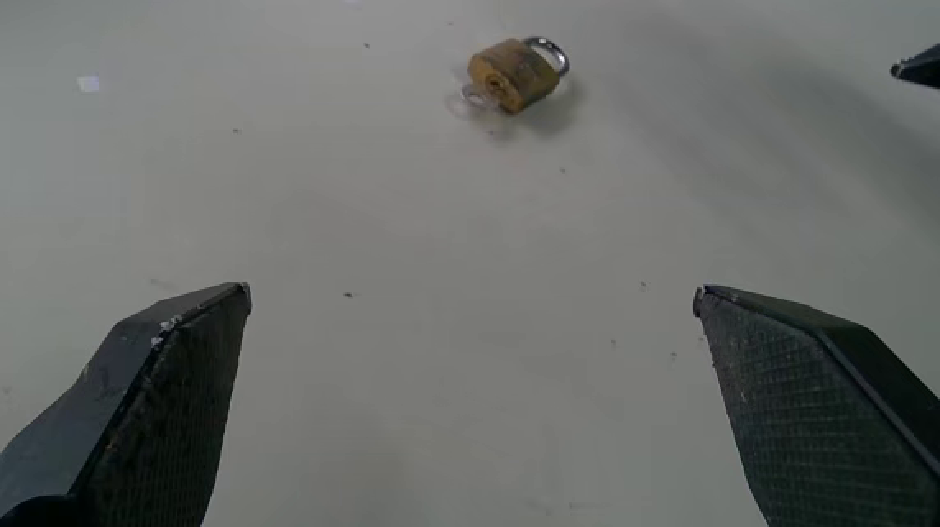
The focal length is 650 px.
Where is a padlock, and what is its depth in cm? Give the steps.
Pixel: (516, 71)
Endpoints: (498, 44), (532, 104)
Span in pixels = √((532 - 498)² + (104 - 44)²) = 69 px
Physical span ≈ 2.4 cm
Depth = focal length · physical span / span in pixels = 650 · 2.4 / 69 = 22.6 cm
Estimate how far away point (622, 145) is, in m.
0.22
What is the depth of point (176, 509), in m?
0.07
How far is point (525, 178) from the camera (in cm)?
19.9
